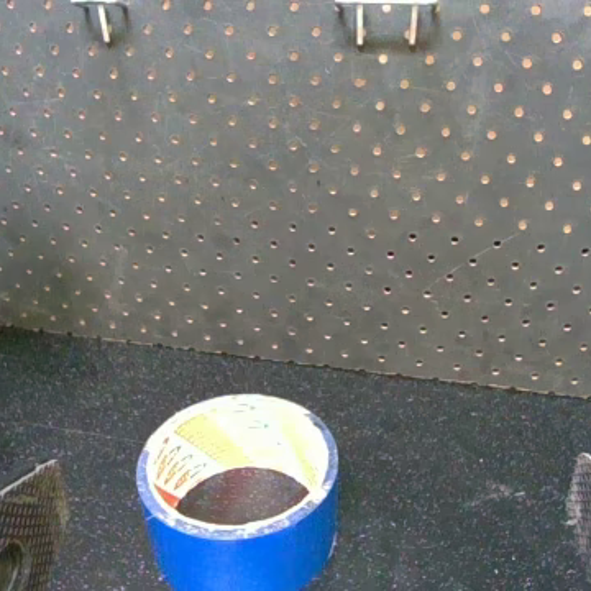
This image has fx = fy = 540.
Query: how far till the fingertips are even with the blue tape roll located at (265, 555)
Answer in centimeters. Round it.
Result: 7 centimeters more.
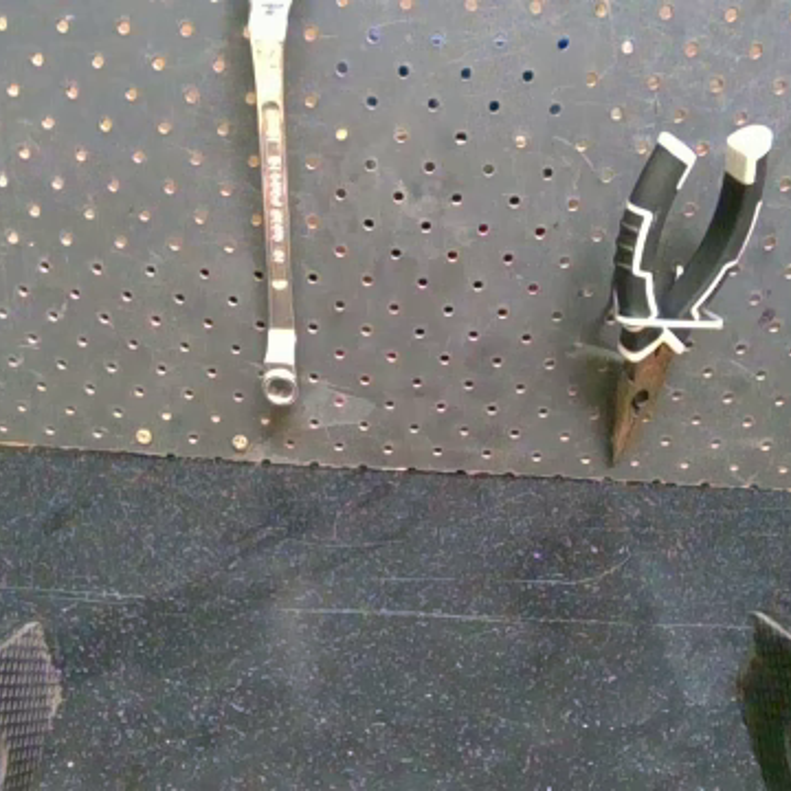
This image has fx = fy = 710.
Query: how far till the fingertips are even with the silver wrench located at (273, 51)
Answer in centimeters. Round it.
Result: 23 centimeters more.
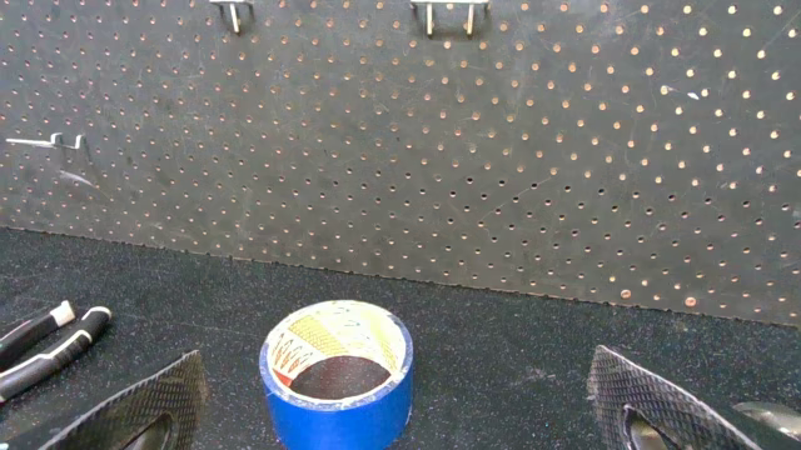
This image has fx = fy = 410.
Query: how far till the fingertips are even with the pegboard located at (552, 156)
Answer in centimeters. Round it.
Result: 24 centimeters more.
